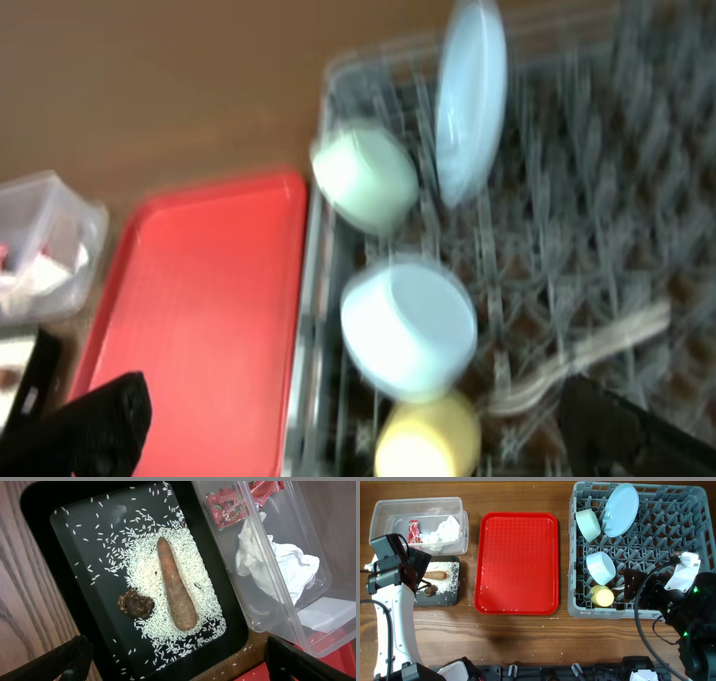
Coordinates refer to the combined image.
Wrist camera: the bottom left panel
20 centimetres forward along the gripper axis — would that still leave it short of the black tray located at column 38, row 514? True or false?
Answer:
false
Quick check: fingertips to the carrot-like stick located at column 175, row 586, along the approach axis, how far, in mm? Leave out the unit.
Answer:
134
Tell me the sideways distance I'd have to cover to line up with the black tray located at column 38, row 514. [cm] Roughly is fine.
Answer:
17 to the left
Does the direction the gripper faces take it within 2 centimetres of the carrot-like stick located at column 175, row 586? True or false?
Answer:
false
